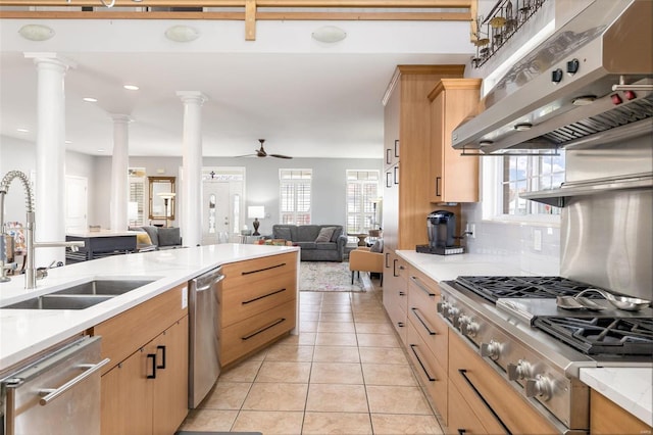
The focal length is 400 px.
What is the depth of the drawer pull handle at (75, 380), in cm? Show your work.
Opposite edges: (39, 403), (108, 358)
True size ≈ 21.6 cm
Size in pixels = sqrt((108 - 39)^2 + (403 - 358)^2) = 82 px
Depth = focal length * true size / size in pixels = 400 * 21.6 / 82 = 105.4 cm
